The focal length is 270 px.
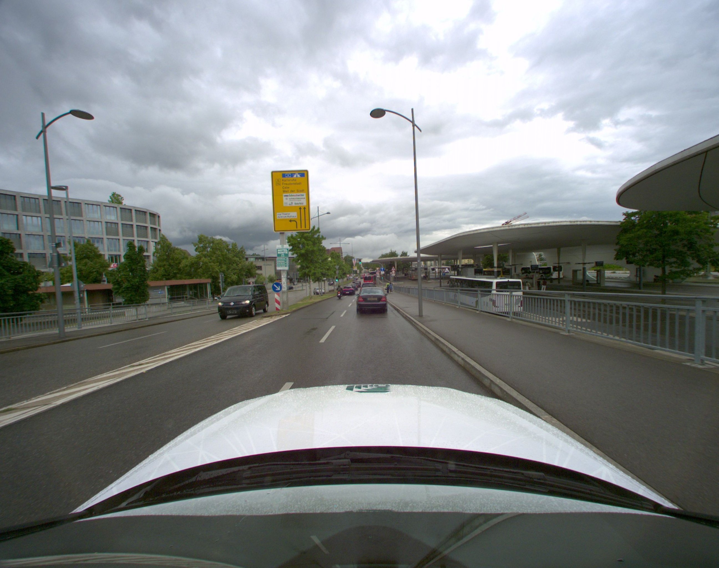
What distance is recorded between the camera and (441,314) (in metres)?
11.0

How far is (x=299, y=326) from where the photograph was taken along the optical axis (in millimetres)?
10345

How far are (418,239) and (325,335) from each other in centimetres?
571

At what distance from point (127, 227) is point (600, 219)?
87312 mm

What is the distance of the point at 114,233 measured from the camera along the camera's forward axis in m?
61.9

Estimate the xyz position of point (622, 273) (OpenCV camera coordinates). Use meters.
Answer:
(63.94, -2.21, 66.59)

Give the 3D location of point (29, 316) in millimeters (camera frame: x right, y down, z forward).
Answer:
(-13705, 1392, 11013)

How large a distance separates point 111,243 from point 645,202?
8682 cm

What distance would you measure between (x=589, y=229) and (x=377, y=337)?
27.2m

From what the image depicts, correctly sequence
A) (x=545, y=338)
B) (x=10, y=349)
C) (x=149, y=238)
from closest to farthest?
1. (x=545, y=338)
2. (x=10, y=349)
3. (x=149, y=238)

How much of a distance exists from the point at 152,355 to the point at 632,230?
3398 centimetres

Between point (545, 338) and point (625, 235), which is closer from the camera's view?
point (545, 338)

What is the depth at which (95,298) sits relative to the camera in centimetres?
3227

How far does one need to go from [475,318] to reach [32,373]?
11.5 m

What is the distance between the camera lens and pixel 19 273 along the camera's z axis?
37.6ft

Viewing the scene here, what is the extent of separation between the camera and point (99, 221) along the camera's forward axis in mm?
59529

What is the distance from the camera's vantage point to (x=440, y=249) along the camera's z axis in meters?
42.6

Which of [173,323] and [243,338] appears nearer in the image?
[243,338]

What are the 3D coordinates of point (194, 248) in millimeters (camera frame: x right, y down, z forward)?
(-28194, -5633, 44578)

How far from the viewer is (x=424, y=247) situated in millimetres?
45133

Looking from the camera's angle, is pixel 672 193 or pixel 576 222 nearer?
pixel 672 193

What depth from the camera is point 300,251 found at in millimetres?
25919

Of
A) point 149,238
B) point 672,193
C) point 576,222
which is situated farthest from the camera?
point 149,238
